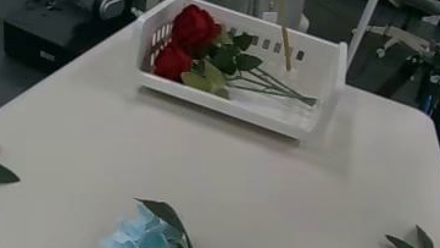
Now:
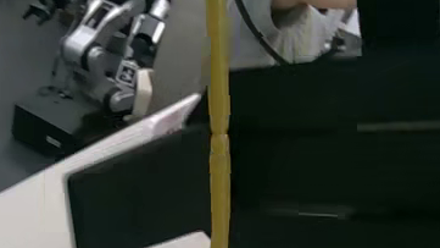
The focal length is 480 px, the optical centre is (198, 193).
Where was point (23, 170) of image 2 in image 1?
[22, 86]
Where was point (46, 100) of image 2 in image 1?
[34, 14]
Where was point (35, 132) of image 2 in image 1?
[28, 48]
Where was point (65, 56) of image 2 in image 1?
out of view
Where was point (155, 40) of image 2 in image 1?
out of view
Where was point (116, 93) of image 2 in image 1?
out of view
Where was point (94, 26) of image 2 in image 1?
out of view
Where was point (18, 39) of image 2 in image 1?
out of view
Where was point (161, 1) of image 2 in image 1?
out of view
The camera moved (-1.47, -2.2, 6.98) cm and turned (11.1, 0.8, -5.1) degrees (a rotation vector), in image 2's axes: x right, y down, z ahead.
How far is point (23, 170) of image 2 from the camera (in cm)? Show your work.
Same point in image 1: (22, 86)
Lens distortion: small
With the camera's turn undone = (22, 86) rotated by (-11.1, -0.8, 5.1) degrees = (25, 165)
Parallax in y = 165 − 170 = -5 px, too small to triangulate
Estimated depth ≈ 223.7 cm
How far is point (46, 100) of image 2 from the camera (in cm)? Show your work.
Same point in image 1: (34, 14)
Lens distortion: small
With the camera's turn undone = (34, 14) rotated by (-11.1, -0.8, 5.1) degrees = (47, 100)
Parallax in x = 47 − 46 = 1 px, too small to triangulate
Estimated depth ≈ 257.1 cm
